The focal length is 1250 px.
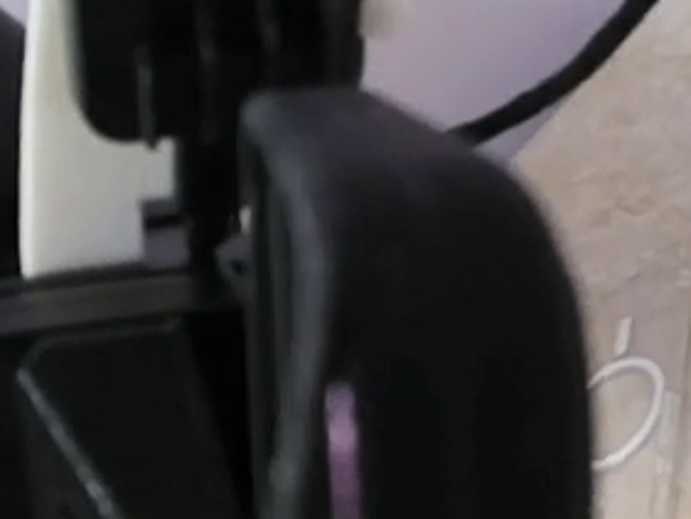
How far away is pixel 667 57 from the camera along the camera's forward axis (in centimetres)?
64.1

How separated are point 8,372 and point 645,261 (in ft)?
1.394

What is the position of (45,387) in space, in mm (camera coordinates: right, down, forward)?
(-36, 15, 150)

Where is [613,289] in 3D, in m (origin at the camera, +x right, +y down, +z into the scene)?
(0.121, 0.013, 0.556)

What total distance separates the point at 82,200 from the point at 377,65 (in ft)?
1.844

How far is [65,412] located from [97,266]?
0.046 m

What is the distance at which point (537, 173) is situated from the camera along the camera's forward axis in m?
0.678

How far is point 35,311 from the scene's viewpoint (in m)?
0.168

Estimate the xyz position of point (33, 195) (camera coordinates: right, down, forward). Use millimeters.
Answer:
(-46, -9, 182)

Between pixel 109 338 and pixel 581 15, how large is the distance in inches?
24.56

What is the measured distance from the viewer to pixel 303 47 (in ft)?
0.505

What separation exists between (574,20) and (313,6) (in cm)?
61.4

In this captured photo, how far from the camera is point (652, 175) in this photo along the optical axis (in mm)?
587

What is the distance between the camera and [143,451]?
14.3 centimetres

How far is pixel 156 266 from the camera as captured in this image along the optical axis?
0.618 feet

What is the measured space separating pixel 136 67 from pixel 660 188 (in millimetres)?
460

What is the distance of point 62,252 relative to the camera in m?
0.187

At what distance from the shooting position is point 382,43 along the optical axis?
28.44 inches
